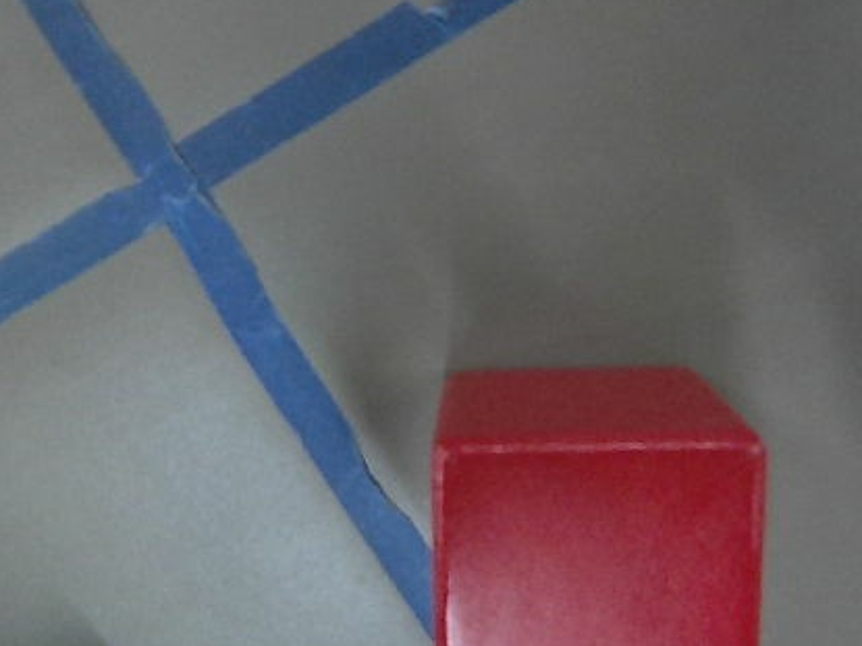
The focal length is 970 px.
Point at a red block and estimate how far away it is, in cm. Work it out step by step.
Location: (601, 493)
Edge pixels: (437, 556), (759, 556)
Size in the image = 759 - 437 = 322 px
Real size: about 4.8 cm
Depth = focal length * real size / size in the image = 970 * 4.8 / 322 = 14.5 cm
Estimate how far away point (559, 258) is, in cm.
18.3
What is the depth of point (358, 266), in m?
0.182
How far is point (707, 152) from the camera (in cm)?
18.1
